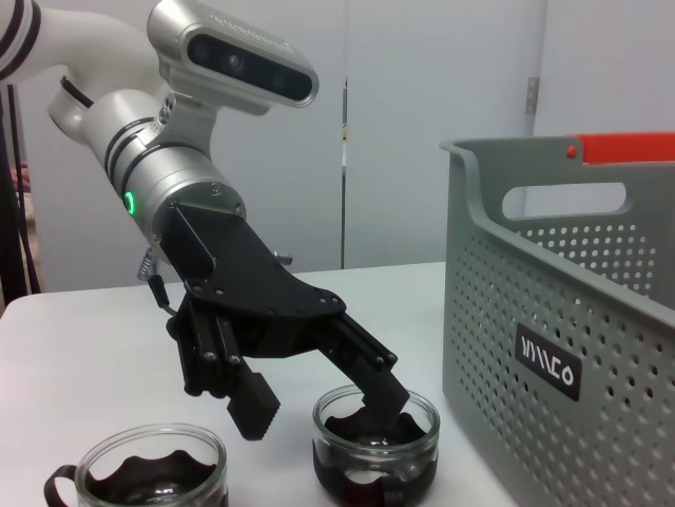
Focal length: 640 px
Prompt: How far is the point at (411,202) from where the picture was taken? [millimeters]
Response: 871 millimeters

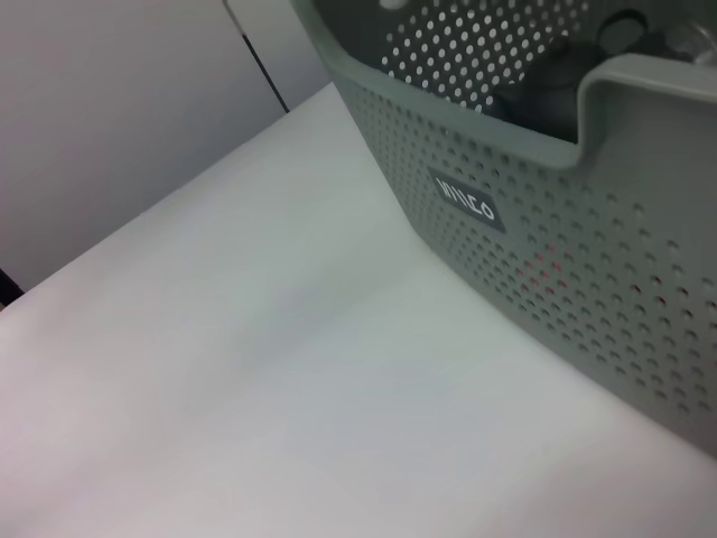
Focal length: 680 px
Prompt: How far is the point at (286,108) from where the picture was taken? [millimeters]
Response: 838 millimeters

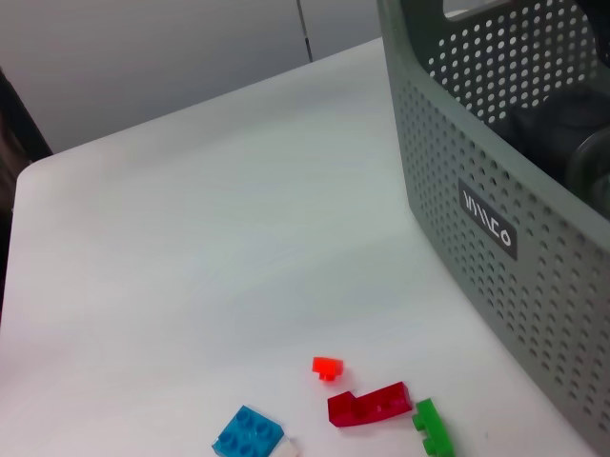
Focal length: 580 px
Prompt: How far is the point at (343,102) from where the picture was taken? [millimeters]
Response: 630 millimeters

